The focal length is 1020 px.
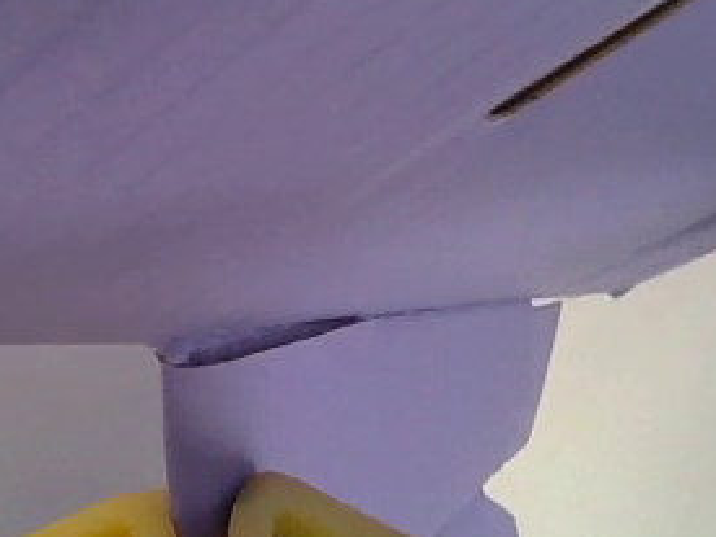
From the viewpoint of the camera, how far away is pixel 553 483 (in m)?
0.361

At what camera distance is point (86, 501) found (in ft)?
0.664

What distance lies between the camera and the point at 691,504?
457 mm

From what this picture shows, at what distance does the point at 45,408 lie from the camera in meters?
0.197

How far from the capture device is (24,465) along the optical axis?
0.628 ft

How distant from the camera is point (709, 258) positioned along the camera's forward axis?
20.30 inches

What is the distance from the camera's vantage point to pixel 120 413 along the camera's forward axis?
21.2cm

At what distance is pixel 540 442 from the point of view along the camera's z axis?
0.358m

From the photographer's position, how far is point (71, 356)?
0.203 m
